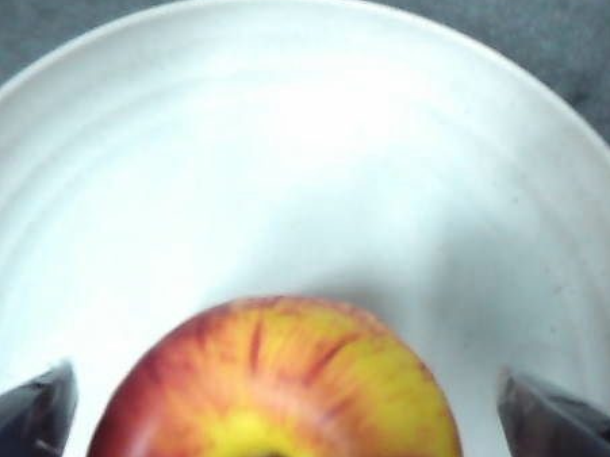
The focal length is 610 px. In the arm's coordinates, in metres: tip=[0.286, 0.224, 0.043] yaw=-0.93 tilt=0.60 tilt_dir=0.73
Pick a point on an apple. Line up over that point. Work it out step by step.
Apple: pixel (277, 419)
Where the gripper would land: (290, 380)
Offset right in the picture ≈ 0.000 m
Offset up in the picture ≈ -0.007 m
Picture right, in the arm's axes = (cos(yaw), sin(yaw)) = (cos(-0.93), sin(-0.93)) = (0.598, -0.802)
Picture up, in the arm's axes = (-sin(yaw), cos(yaw)) = (0.802, 0.598)
Move = offset right × picture right + offset up × picture up = 0.000 × (0.598, -0.802) + (-0.007) × (0.802, 0.598) = (-0.006, -0.004) m
Target = tip + move = (0.286, 0.224) + (-0.006, -0.004) = (0.280, 0.220) m
Length of the move = √((-0.006)² + (-0.004)²) = 0.007 m
Lined up already (within 0.02 m)? 0.007 < 0.02, so yes
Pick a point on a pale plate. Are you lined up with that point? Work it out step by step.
Pale plate: pixel (208, 150)
Where the gripper would land: (290, 380)
Offset right in the picture ≈ -0.025 m
Offset up in the picture ≈ 0.065 m
Picture right, in the arm's axes = (cos(yaw), sin(yaw)) = (cos(-0.93), sin(-0.93)) = (0.598, -0.802)
Picture up, in the arm's axes = (-sin(yaw), cos(yaw)) = (0.802, 0.598)
Move = offset right × picture right + offset up × picture up = -0.025 × (0.598, -0.802) + 0.065 × (0.802, 0.598) = (0.037, 0.059) m
Target = tip + move = (0.286, 0.224) + (0.037, 0.059) = (0.323, 0.283) m
Length of the move = √(0.037² + 0.059²) = 0.070 m
Lined up (within 0.02 m)? 0.070 ≥ 0.02, so no
